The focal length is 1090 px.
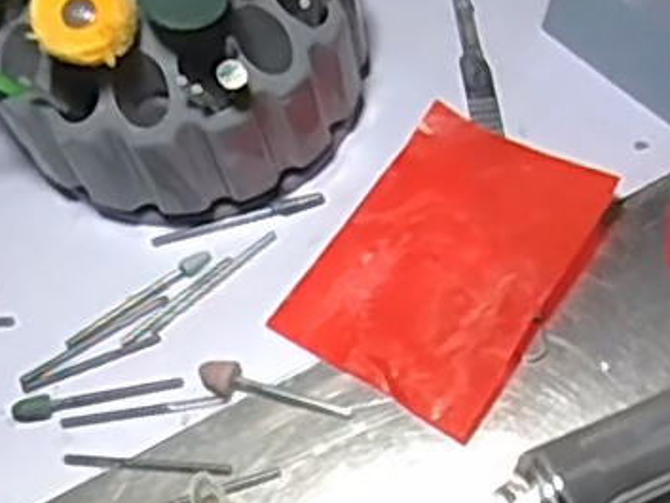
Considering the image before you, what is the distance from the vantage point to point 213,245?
32.2 cm

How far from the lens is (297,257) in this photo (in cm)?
31.8

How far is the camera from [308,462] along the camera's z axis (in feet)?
0.94

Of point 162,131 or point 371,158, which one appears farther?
point 371,158

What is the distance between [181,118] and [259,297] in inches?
2.19

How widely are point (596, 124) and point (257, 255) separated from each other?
11.0 cm

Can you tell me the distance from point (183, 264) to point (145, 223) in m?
0.02

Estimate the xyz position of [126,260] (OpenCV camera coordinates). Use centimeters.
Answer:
(-5.8, 0.3, 32.5)

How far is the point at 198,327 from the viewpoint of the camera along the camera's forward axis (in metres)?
0.31

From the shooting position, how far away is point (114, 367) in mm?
308

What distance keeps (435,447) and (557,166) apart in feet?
0.29

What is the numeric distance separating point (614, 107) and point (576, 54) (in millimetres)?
23

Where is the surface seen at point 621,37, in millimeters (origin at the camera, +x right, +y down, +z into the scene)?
(86, -65, 321)

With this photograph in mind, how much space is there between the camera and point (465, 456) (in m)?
0.28

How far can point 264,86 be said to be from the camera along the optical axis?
289 millimetres

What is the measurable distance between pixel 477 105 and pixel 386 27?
4.3 cm

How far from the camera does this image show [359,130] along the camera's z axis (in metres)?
0.34

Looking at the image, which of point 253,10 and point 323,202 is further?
point 323,202

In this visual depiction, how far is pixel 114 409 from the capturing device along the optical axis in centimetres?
30.2

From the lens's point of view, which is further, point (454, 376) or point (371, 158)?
point (371, 158)

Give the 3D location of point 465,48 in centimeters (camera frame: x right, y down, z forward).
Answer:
(4.2, -6.4, 34.6)
